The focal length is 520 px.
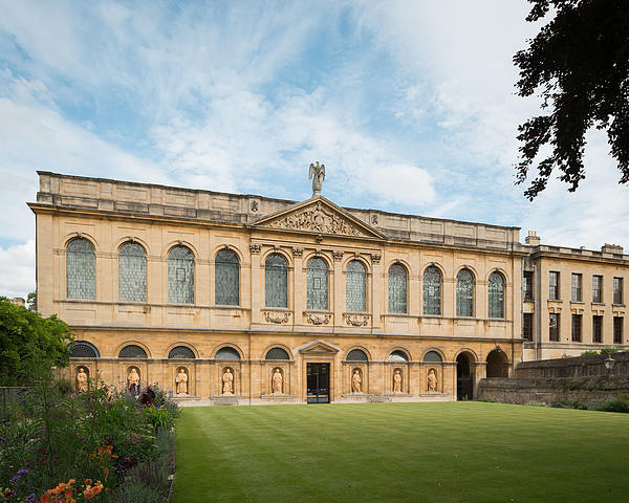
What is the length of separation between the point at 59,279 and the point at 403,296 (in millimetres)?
22705

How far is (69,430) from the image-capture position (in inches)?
300

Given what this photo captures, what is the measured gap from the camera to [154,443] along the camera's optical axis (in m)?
11.0

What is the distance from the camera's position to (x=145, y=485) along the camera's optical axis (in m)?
8.61

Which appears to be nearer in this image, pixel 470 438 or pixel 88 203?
pixel 470 438

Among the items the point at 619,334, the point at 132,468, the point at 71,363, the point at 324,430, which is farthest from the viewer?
the point at 619,334

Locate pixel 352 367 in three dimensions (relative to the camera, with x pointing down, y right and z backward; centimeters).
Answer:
(795, 263, -3556)

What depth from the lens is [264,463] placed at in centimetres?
1207

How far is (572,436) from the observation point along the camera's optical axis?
53.9 feet

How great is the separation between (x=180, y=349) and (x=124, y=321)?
12.3 feet

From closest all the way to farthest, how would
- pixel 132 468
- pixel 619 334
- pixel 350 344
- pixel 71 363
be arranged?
pixel 132 468
pixel 71 363
pixel 350 344
pixel 619 334

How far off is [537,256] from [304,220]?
20295 mm

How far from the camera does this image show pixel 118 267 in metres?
31.0

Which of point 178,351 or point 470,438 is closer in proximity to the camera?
point 470,438

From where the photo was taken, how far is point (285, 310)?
34.2 metres

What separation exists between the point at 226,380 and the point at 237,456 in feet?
64.6

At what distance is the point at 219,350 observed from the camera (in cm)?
3259

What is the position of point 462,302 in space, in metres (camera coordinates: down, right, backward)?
(3.88, 11.33, -39.56)

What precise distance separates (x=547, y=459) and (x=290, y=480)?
6.51 meters

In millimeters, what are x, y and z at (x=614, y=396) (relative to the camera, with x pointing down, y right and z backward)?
(7402, 15313, -26406)

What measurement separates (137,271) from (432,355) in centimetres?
2155

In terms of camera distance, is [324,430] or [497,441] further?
[324,430]

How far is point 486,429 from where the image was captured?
60.6 ft
